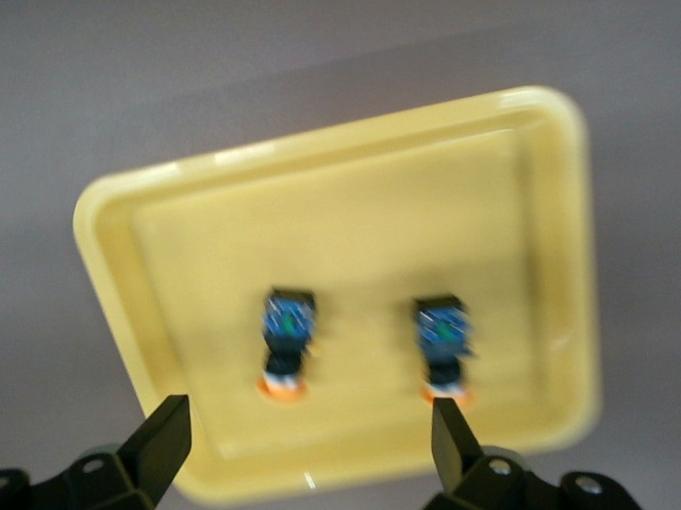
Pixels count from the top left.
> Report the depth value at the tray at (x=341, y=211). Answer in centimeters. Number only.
29.7
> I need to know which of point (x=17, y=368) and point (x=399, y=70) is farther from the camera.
point (x=17, y=368)
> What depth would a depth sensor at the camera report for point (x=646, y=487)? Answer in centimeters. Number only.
36.4
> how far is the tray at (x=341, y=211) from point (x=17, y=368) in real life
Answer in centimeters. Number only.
29.2
